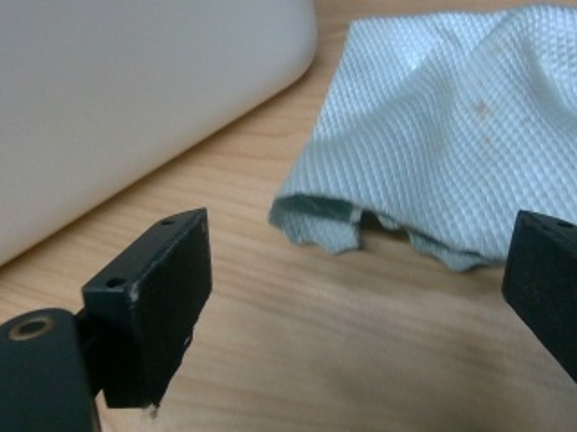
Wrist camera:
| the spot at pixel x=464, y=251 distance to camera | 12.1 centimetres |
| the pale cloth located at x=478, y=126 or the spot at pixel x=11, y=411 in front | the spot at pixel x=11, y=411 |
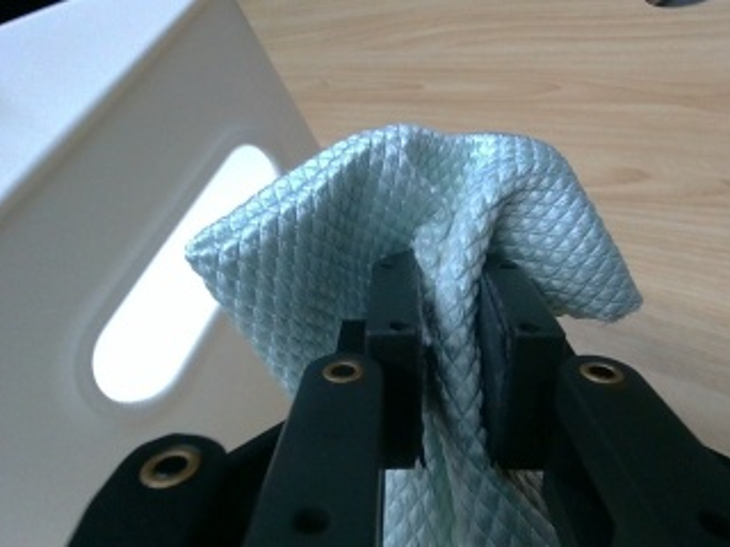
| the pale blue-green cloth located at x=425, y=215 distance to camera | 10.7 centimetres |
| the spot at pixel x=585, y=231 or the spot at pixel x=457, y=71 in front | the spot at pixel x=585, y=231 |
